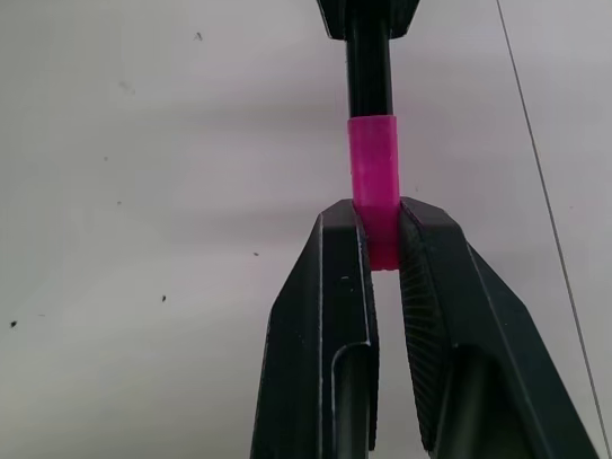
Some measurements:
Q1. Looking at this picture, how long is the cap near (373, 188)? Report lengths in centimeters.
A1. 3.2 centimeters.

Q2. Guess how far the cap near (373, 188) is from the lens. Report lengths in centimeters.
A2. 9.3 centimeters.

